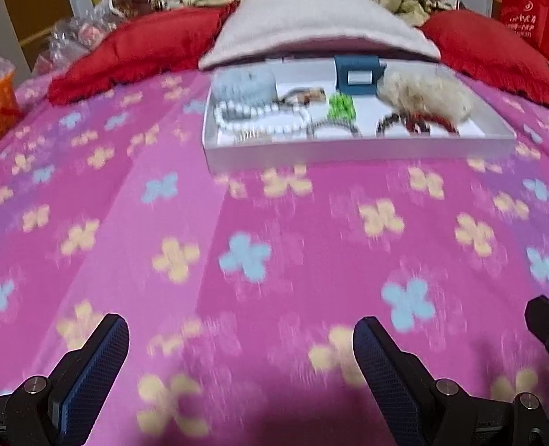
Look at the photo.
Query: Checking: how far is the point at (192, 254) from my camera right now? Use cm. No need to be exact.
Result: 24
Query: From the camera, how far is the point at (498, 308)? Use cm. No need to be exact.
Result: 18
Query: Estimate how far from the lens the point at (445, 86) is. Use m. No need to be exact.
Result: 0.35
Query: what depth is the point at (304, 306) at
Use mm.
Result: 201
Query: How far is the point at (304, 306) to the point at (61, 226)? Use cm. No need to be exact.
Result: 24
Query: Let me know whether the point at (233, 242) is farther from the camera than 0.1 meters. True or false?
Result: true
